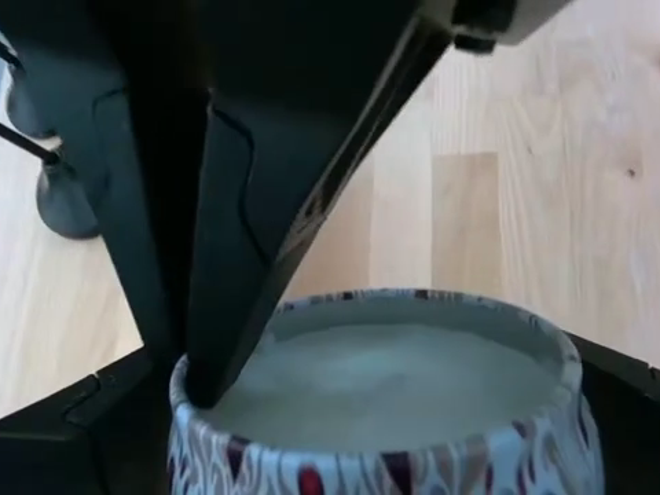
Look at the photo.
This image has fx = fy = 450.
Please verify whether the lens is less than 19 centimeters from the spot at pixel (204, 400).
yes
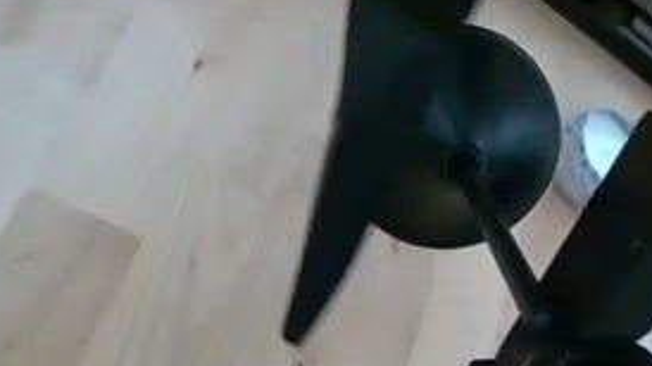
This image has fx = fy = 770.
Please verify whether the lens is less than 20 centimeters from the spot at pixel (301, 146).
no
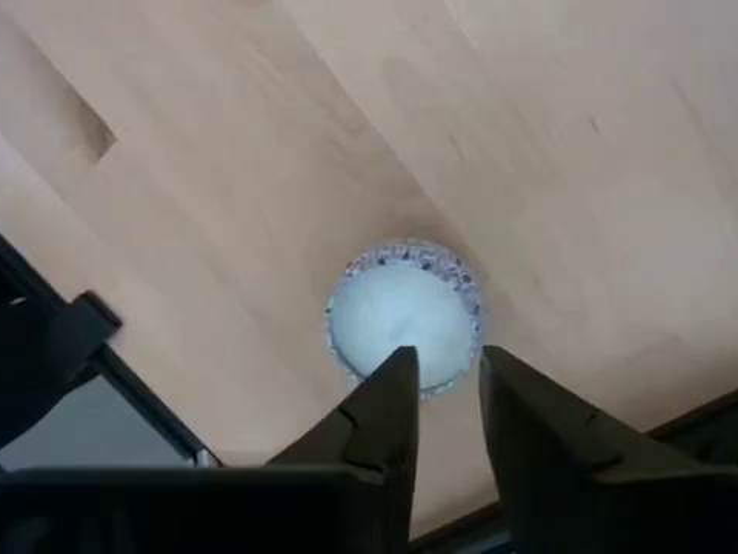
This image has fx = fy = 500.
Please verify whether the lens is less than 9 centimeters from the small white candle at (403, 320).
no
